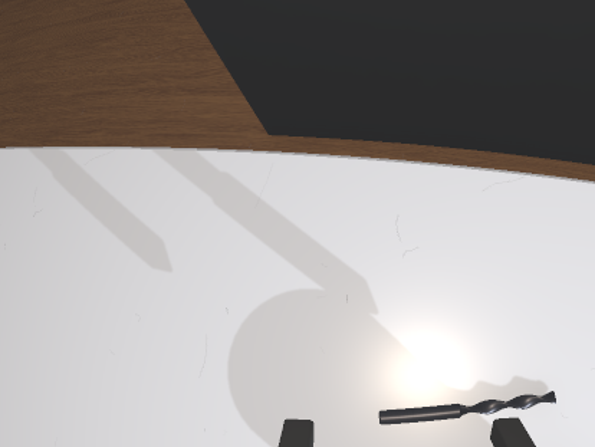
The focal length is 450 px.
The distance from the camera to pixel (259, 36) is 66 cm.
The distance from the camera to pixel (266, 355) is 18 cm.
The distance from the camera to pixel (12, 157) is 25 cm.
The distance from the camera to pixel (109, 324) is 20 cm.
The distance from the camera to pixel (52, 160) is 24 cm.
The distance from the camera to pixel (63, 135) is 120 cm.
